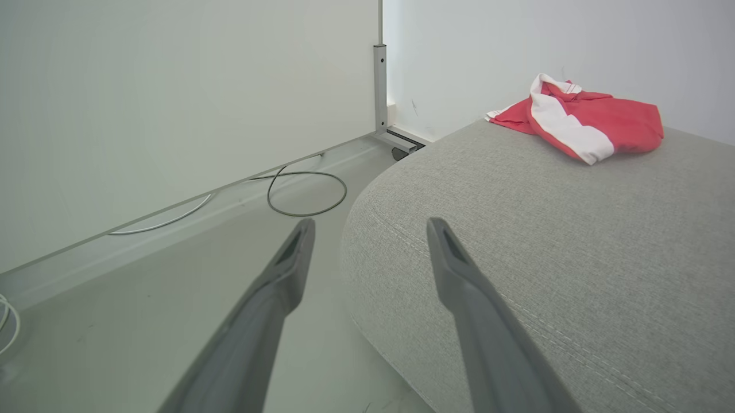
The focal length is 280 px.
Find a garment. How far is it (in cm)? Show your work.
Position in the image: (580, 120)
Edge pixels: (513, 105), (659, 145)
Span in the image = sqrt((659 - 513)^2 + (145 - 105)^2) = 151 px
Actual span: about 19.5 cm
Depth = focal length * actual span / span in the image = 280 * 19.5 / 151 = 36.2 cm
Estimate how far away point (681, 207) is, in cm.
24.5
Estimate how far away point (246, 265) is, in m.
0.604
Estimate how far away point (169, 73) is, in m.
0.558
